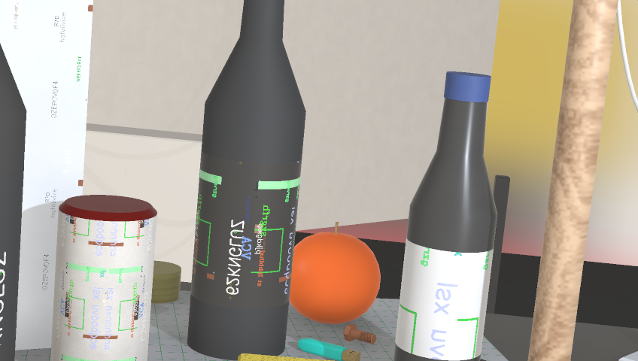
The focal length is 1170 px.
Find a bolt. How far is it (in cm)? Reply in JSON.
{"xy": [358, 335], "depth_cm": 93.7}
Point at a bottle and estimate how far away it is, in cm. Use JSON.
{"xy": [450, 236], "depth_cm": 77.5}
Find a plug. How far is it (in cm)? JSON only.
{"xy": [328, 350], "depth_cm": 89.3}
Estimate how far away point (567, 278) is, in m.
0.73
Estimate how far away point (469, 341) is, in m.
0.79
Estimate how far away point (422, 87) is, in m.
5.85
